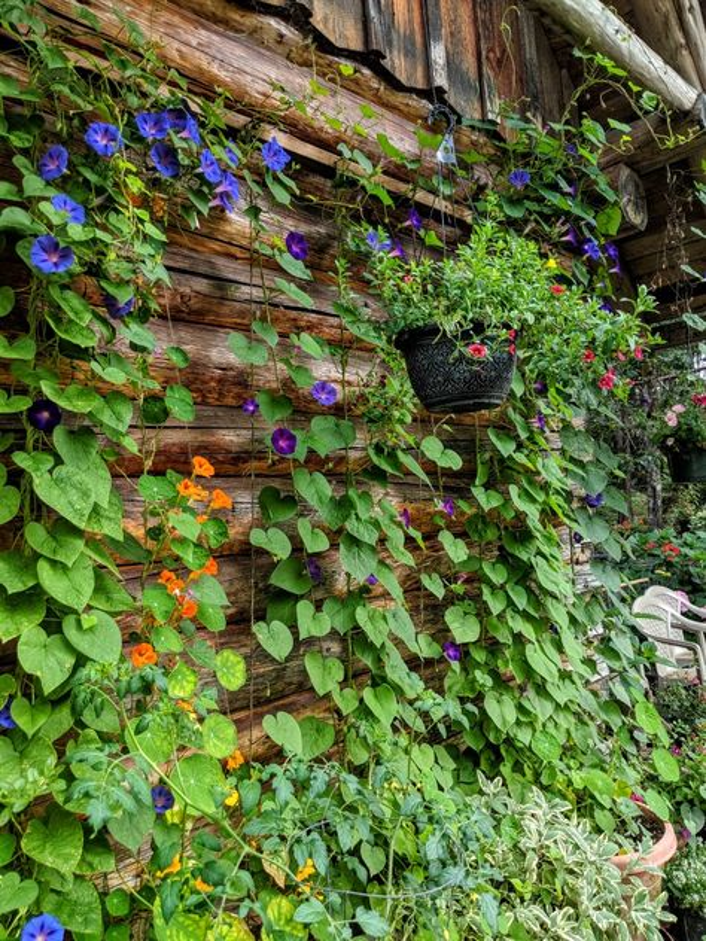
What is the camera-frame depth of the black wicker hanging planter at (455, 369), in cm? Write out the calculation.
Opposite edges: (402, 357), (515, 357)
Actual size parallel to the image plane ≈ 26.0 cm
Size in pixels = 515 - 402 = 113 px
Focal length ≈ 630 px
Distance from the camera = focal length × actual size / size in pixels = 630 × 26.0 / 113 = 145.0 cm
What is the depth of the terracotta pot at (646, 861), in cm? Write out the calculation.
Opposite edges: (651, 811), (624, 875)
Actual size parallel to the image plane ≈ 16.9 cm
Size in pixels = √((651 - 624)² + (875 - 811)²) = 69 px
Distance from the camera = focal length × actual size / size in pixels = 630 × 16.9 / 69 = 154.3 cm
